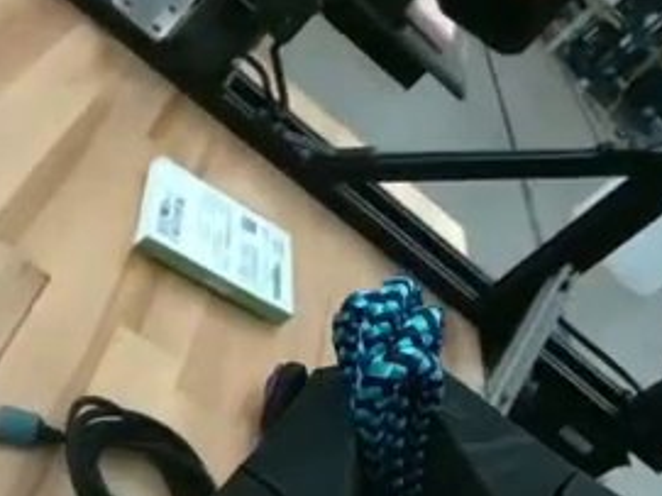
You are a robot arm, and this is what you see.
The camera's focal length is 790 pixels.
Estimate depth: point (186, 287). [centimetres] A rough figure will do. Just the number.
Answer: 49
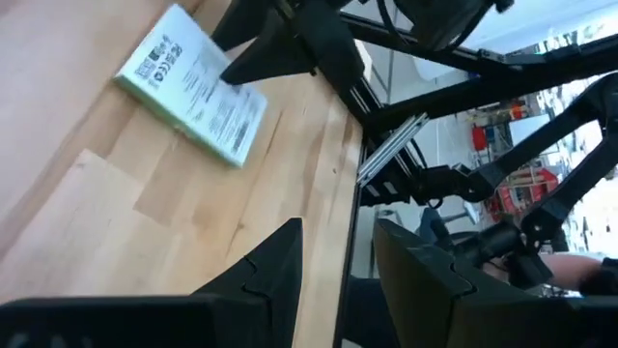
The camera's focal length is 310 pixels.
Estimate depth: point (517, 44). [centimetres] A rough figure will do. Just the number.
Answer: 311
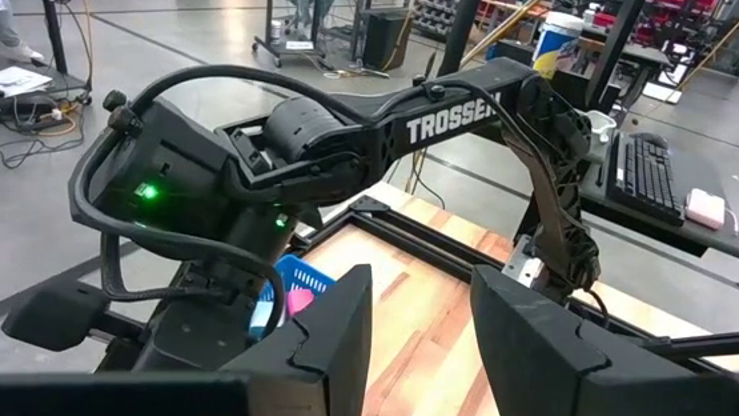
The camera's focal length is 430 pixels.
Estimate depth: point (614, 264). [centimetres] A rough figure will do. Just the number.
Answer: 230
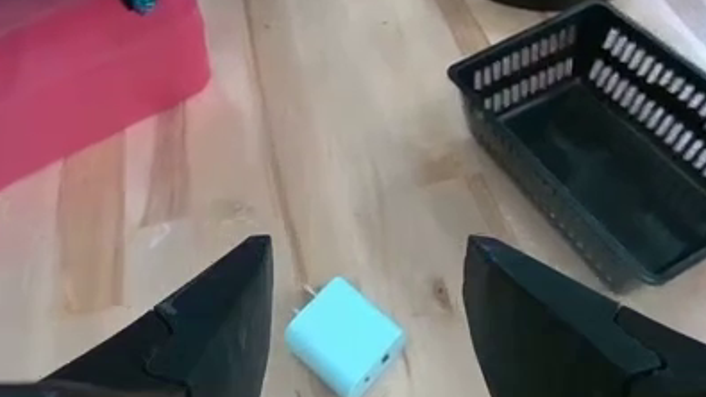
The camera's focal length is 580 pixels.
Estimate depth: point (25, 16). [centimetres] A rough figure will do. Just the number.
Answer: 46
